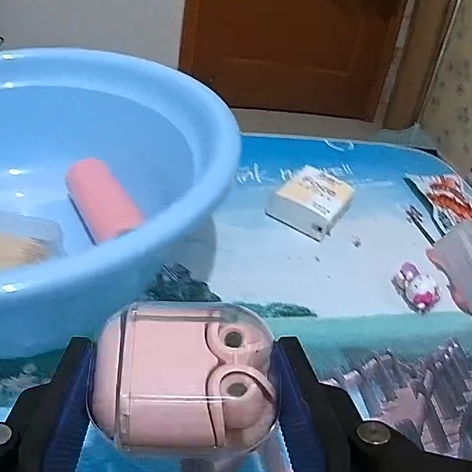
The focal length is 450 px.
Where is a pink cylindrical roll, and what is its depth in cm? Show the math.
Pixel: (106, 211)
Endpoints: (77, 210), (121, 187)
Size in pixels = √((121 - 77)² + (210 - 187)²) = 50 px
Real size ≈ 3.2 cm
Distance = focal length × real size / size in pixels = 450 × 3.2 / 50 = 28.8 cm
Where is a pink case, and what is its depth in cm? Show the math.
Pixel: (183, 375)
Endpoints: (94, 375), (270, 380)
Size in pixels = √((270 - 94)² + (380 - 375)²) = 176 px
Real size ≈ 4.1 cm
Distance = focal length × real size / size in pixels = 450 × 4.1 / 176 = 10.5 cm
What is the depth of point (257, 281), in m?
0.276
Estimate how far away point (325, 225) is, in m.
0.304
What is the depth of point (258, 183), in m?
0.366
